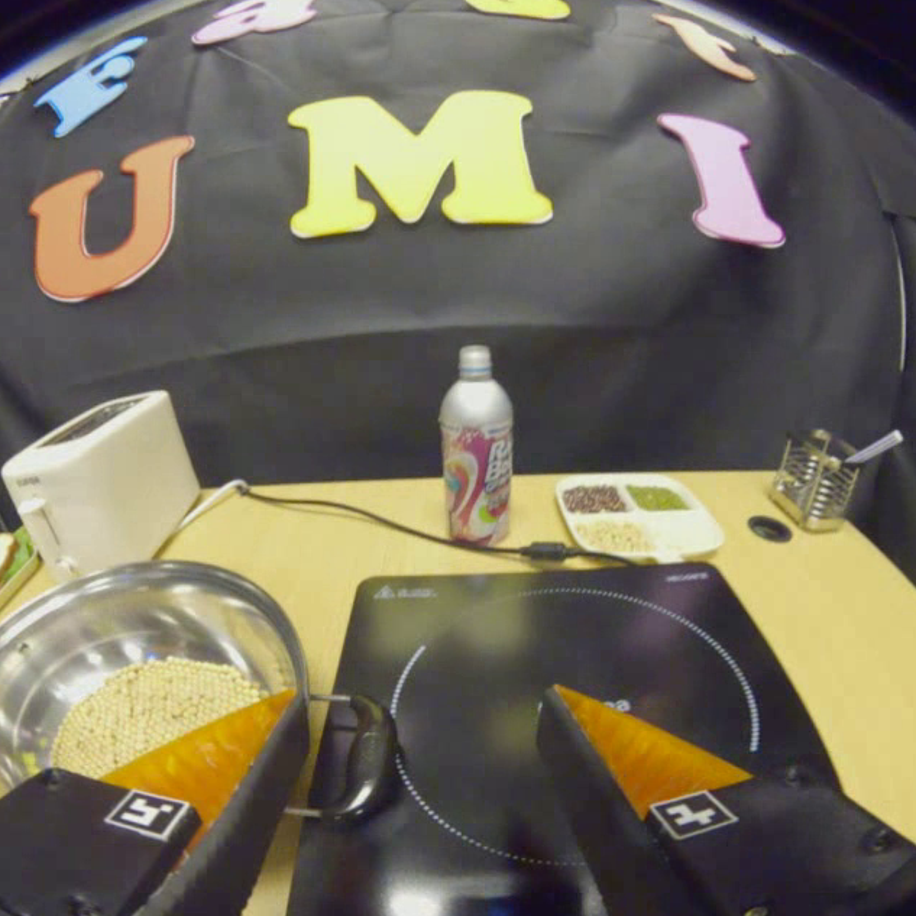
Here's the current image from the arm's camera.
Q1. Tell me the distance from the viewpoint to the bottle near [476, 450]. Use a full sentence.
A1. From the viewpoint of this photo, the bottle near [476, 450] is 40 centimeters away.

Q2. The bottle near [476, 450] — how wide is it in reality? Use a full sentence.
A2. The real-world width of the bottle near [476, 450] is close to 6 centimeters.

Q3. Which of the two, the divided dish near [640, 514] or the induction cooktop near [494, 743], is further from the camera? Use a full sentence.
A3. Between the divided dish near [640, 514] and the induction cooktop near [494, 743], the one lying at greater depth is the divided dish.

